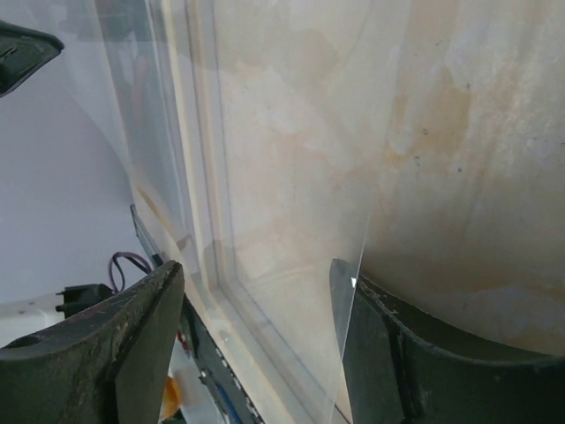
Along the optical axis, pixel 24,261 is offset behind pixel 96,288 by 19.9 centimetres.
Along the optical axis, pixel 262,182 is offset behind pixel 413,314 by 10.6 centimetres.
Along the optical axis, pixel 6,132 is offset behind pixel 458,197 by 54.0 centimetres.
